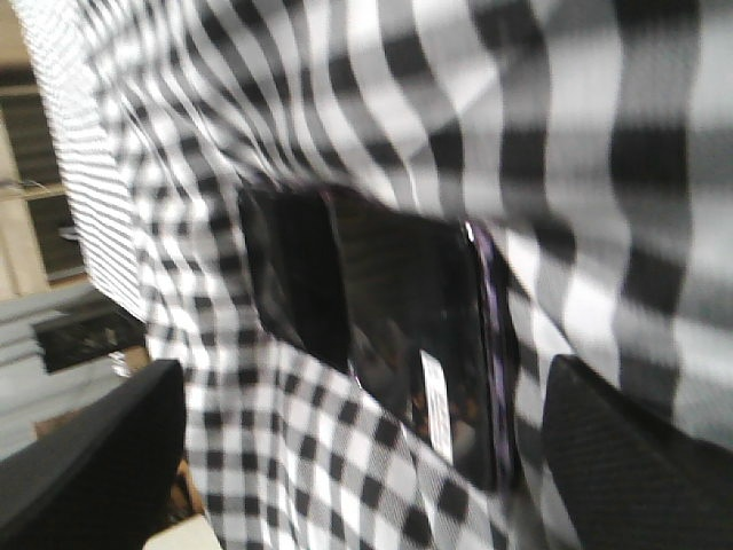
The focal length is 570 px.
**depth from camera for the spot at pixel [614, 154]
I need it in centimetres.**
8.8 centimeters

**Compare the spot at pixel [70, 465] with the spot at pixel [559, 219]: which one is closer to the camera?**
The spot at pixel [70, 465]

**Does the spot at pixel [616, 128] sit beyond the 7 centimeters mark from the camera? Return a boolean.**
True

